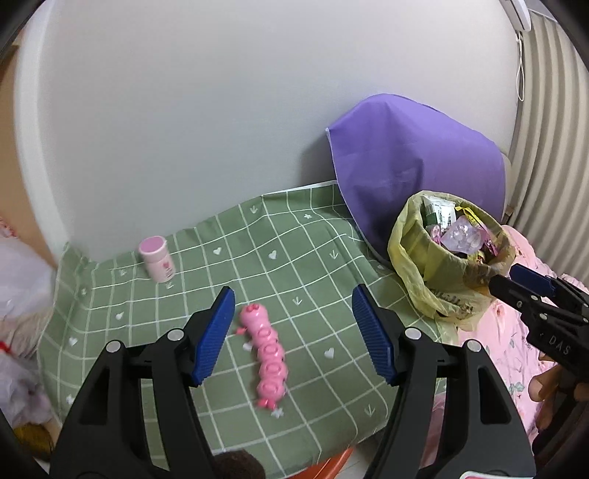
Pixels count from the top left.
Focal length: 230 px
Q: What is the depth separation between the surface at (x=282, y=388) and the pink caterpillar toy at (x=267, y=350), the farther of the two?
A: ~3.7 cm
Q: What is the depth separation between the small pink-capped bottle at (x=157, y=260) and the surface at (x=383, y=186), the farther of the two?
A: ~12.0 cm
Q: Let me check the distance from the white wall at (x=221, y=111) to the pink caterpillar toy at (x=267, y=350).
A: ~35.3 cm
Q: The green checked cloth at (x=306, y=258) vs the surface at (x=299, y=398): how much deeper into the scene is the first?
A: ~16.6 cm
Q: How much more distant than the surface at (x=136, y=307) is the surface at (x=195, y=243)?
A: ~11.0 cm
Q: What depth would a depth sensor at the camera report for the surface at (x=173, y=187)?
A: ~34.6 cm
